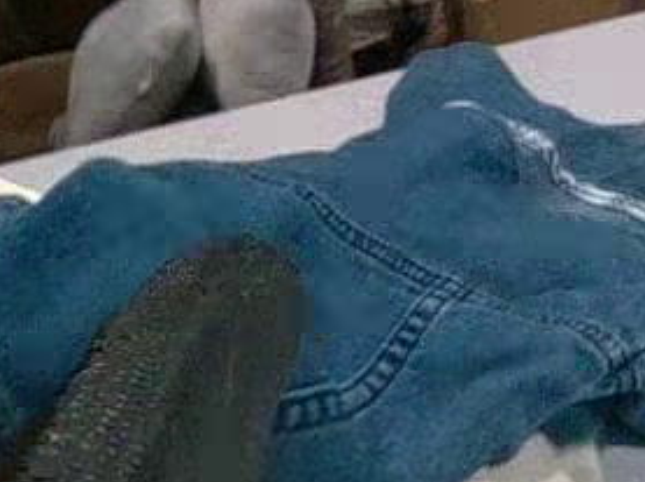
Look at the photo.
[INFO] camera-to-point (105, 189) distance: 0.21 m
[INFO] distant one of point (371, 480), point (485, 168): Point (485, 168)
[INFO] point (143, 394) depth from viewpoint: 0.07 m
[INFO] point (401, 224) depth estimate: 0.34 m
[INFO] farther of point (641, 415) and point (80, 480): Point (641, 415)
